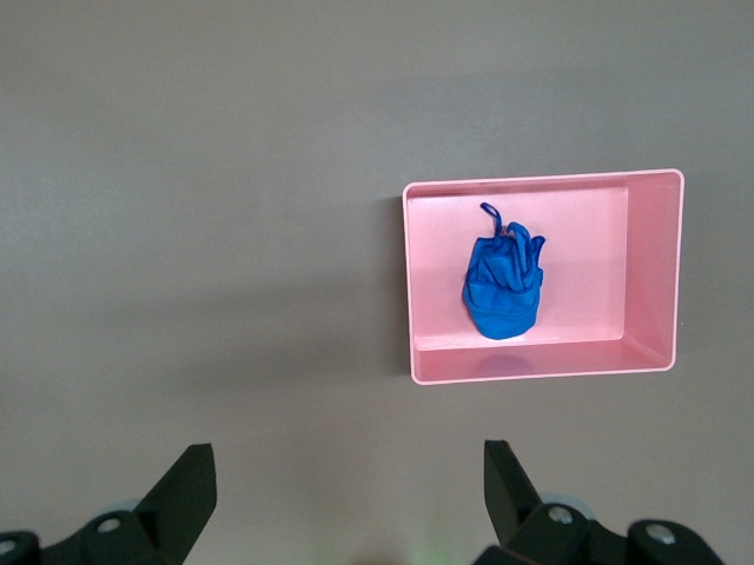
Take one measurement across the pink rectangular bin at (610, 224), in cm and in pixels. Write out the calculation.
True size: about 33.0 cm
Edges: (408, 284), (677, 270)
Size in pixels = sqrt((677 - 408)^2 + (284 - 270)^2) = 269 px
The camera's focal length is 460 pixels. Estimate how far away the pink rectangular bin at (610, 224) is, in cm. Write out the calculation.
Depth = focal length * true size / size in pixels = 460 * 33.0 / 269 = 56.4 cm
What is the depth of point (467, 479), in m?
0.69
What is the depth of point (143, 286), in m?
0.64
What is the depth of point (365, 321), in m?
0.65
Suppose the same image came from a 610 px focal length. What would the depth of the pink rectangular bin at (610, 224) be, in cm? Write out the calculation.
Depth = focal length * true size / size in pixels = 610 * 33.0 / 269 = 74.8 cm
